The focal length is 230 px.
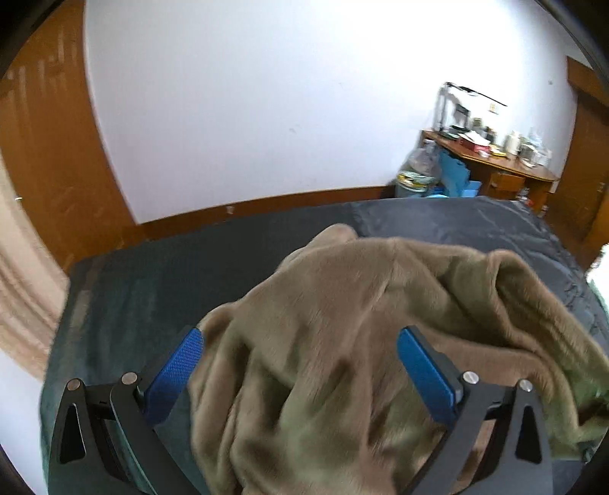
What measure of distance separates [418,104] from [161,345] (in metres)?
1.771

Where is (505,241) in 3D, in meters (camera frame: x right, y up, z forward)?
(0.419, 0.034, 0.352)

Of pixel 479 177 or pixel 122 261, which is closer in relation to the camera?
pixel 122 261

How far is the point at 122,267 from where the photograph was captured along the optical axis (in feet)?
1.029

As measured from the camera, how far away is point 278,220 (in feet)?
1.243

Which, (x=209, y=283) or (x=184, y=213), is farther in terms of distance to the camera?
(x=184, y=213)

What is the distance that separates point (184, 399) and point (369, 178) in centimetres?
166.7

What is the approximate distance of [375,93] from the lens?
1.123m

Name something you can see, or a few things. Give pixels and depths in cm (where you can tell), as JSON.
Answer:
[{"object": "brown fleece garment", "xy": [343, 286]}, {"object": "cluttered wooden desk", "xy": [491, 160], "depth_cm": 107.1}, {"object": "bed", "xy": [152, 274], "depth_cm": 30.3}]

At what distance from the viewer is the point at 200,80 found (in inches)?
35.19

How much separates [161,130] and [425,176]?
1.727 metres

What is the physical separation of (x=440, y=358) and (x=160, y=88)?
4.995 ft

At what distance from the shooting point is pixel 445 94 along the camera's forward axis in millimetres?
1128

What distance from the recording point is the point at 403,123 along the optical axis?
4.230ft

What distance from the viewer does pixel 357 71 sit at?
39.61 inches

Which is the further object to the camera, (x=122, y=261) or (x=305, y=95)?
(x=305, y=95)

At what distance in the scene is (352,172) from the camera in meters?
1.509

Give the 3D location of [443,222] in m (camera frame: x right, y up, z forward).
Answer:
(0.266, 0.067, 0.386)
